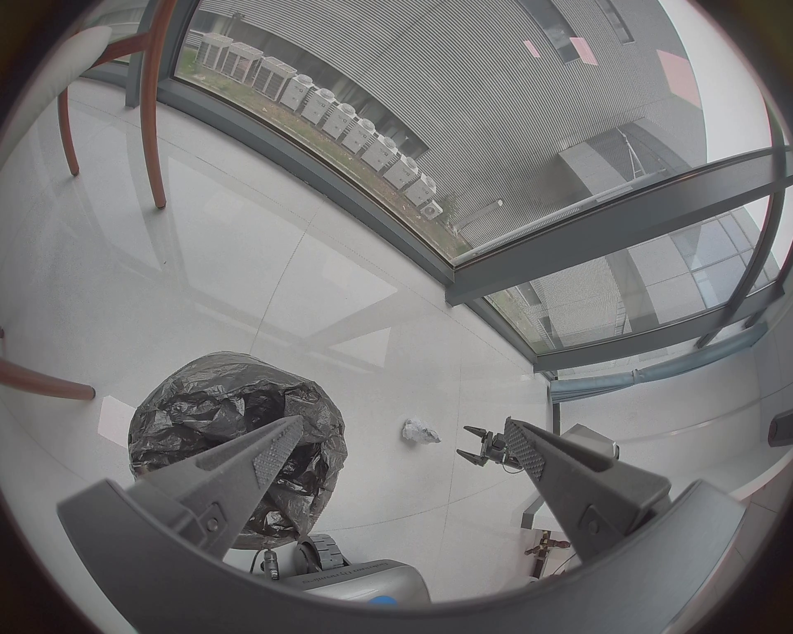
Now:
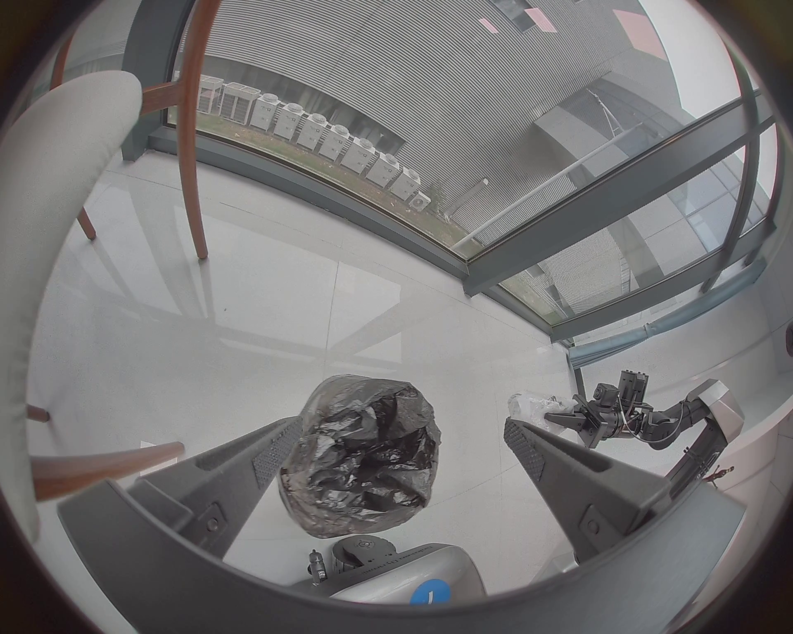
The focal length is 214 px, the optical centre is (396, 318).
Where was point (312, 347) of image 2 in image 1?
[255, 324]
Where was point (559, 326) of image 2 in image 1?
[544, 356]
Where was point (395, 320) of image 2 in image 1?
[360, 314]
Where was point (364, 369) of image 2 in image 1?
[310, 360]
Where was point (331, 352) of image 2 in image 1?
[276, 334]
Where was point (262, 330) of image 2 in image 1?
[206, 295]
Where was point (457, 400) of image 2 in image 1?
[415, 416]
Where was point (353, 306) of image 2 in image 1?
[314, 289]
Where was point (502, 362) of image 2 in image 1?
[476, 383]
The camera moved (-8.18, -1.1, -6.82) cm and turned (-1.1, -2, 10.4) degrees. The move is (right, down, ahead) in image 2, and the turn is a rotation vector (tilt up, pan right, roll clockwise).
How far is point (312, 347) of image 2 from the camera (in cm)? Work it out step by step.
Same point in image 1: (255, 324)
Lens distortion: too large to triangulate
Depth ≈ 49.0 cm
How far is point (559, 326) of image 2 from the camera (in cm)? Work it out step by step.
Same point in image 1: (544, 356)
Lens distortion: too large to triangulate
Depth ≈ 167.3 cm
